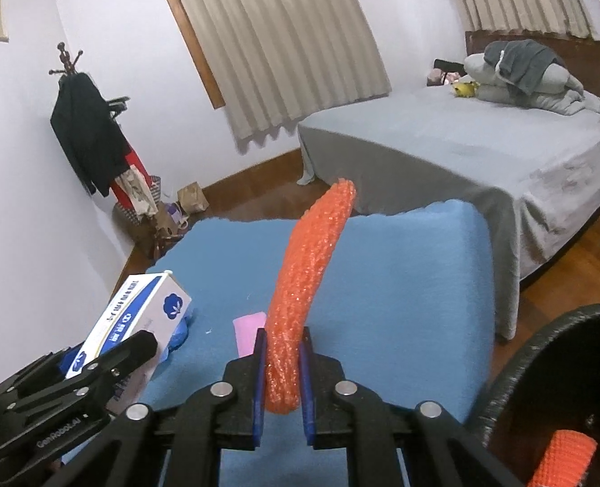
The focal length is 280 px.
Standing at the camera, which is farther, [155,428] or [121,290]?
[121,290]

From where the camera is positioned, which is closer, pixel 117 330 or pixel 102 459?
pixel 102 459

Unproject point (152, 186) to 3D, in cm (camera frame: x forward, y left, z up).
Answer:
(173.0, 103.1, 42.6)

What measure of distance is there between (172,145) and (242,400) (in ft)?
8.24

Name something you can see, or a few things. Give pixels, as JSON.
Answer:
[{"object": "black bin", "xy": [519, 364]}, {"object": "orange foam net sleeve", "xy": [309, 274]}]

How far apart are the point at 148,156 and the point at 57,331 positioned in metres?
1.79

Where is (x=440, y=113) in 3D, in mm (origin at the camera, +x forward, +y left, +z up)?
(1106, -683, 636)

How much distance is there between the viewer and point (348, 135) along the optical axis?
48.35 inches

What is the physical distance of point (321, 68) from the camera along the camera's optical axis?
2133mm

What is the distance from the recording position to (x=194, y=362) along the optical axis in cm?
29.0

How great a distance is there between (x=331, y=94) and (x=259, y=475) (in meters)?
2.65

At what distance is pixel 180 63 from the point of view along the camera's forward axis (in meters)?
1.81

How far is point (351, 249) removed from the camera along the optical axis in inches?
14.93

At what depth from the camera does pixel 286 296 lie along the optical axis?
5.04 inches

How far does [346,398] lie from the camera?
0.231 ft

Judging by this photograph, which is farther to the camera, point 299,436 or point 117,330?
point 299,436

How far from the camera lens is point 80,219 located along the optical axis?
3.994 feet

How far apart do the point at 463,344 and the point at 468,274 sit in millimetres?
100
